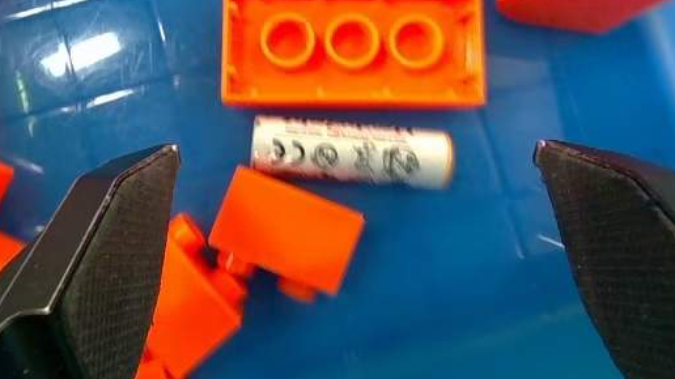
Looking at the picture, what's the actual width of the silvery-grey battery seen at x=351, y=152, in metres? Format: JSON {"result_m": 0.013}
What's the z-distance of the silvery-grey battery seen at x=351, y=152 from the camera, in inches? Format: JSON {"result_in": 4.8}
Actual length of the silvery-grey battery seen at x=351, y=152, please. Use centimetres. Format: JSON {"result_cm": 4.8}
